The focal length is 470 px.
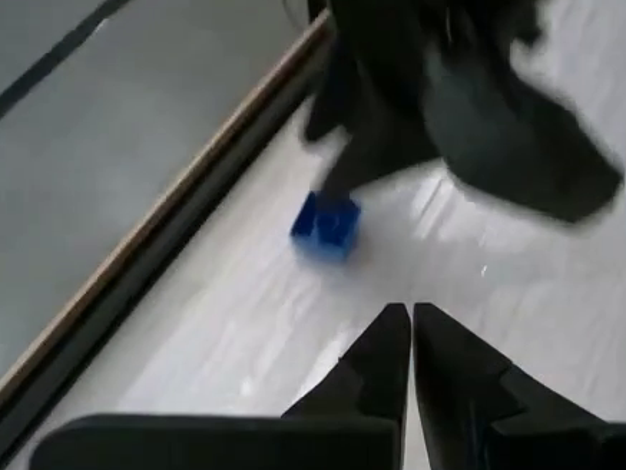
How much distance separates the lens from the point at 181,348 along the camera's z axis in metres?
0.26

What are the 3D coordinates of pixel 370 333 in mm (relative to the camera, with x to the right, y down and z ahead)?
(11, 19, 87)

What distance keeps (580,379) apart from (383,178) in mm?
158

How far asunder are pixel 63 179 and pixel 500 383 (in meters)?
1.54

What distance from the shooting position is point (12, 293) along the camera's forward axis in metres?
1.27

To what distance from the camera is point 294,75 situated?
12.73 inches

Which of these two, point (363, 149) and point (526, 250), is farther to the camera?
point (526, 250)

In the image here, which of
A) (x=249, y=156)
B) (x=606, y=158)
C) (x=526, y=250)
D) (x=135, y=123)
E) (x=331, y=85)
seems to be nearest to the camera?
(x=606, y=158)

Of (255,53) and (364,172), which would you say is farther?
(255,53)

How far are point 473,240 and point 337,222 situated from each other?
3.30 inches

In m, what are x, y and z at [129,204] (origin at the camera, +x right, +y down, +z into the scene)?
(-0.507, -0.085, 1.344)

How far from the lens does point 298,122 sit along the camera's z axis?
320 mm

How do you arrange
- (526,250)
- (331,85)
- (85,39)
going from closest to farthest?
(331,85) → (526,250) → (85,39)

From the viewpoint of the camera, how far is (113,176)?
54.65 inches

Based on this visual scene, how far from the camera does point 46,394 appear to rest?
252 millimetres

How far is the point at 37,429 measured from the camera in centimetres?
25.2

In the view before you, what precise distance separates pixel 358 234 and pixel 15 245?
1336 mm

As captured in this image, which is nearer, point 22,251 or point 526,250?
point 526,250

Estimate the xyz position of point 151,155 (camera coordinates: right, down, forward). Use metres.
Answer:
(-0.469, -0.232, 1.406)

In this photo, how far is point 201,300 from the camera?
0.898 ft

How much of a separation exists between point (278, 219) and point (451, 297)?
11.4 centimetres

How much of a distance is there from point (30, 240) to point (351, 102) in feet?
4.47

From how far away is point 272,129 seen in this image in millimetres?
316
